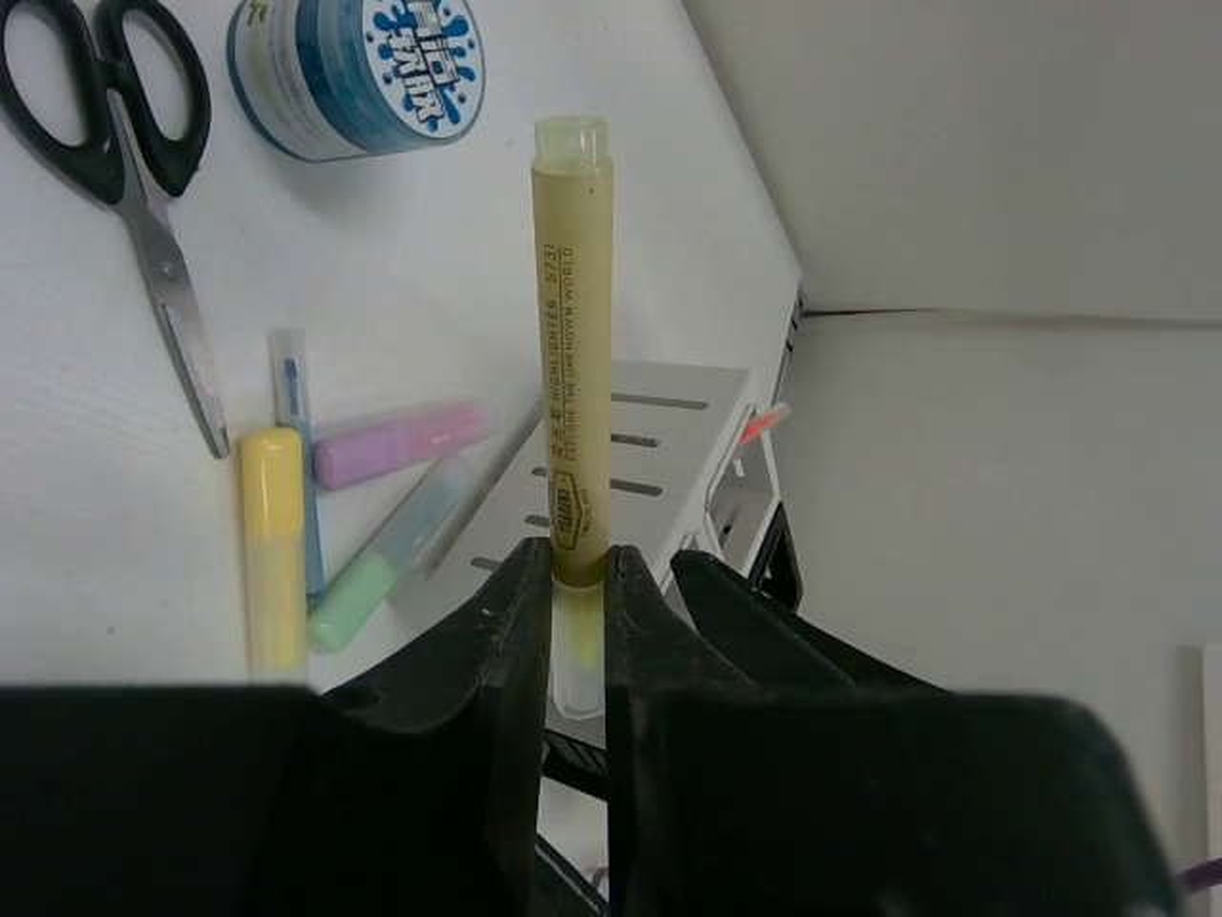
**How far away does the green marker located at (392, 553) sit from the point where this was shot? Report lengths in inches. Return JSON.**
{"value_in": 14.0}

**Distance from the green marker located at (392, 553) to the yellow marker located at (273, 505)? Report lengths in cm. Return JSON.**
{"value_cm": 7.2}

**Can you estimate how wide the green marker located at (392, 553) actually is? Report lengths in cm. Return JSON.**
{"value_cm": 2.3}

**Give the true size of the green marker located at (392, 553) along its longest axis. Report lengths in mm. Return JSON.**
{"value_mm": 118}

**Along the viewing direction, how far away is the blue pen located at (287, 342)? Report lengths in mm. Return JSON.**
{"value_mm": 305}

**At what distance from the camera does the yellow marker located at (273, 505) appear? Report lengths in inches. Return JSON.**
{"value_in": 11.6}

